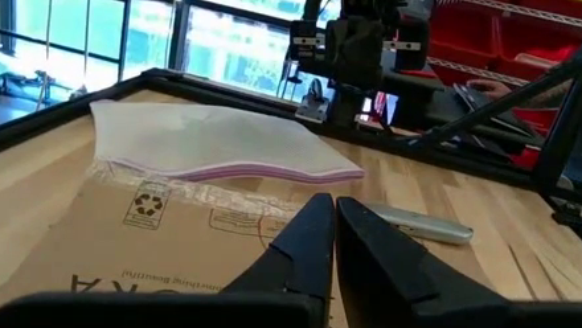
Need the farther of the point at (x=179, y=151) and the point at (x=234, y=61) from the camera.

The point at (x=234, y=61).

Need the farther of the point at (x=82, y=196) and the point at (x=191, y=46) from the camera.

The point at (x=191, y=46).

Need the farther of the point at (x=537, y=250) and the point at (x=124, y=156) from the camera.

The point at (x=537, y=250).

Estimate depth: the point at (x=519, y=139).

1.042 m.

